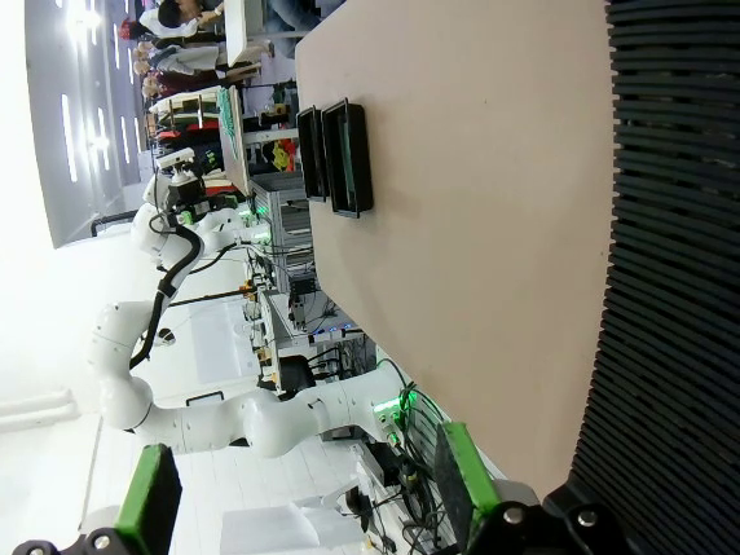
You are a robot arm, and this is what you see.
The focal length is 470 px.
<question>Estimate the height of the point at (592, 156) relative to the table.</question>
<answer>0.0 inches</answer>
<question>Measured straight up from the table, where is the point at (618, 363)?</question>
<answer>0.7 inches</answer>
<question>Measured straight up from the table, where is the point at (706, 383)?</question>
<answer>0.7 inches</answer>
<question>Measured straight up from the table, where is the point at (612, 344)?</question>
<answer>0.7 inches</answer>
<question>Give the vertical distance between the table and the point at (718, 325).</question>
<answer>0.7 inches</answer>
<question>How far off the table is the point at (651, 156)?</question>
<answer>0.8 inches</answer>
